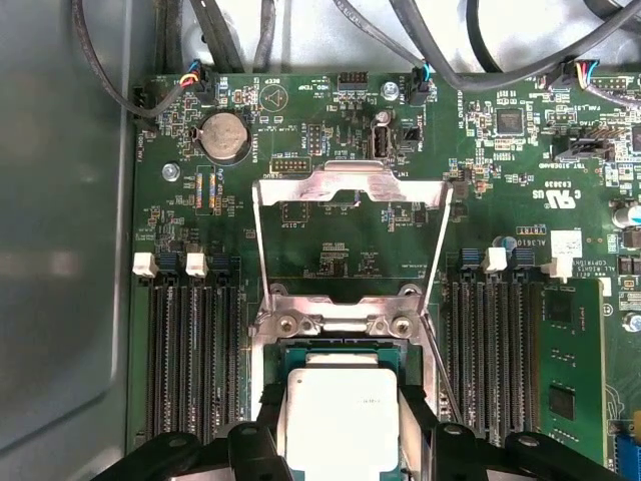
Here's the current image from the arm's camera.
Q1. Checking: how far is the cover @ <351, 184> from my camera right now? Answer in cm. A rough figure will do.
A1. 13 centimetres

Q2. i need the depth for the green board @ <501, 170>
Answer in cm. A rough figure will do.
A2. 17 centimetres

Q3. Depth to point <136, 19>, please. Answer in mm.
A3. 174 millimetres

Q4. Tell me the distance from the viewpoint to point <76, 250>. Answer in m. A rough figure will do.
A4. 0.14 metres

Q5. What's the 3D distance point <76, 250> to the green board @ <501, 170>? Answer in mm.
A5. 169 millimetres

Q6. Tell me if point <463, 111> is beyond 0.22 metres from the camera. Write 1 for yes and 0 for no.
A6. 0

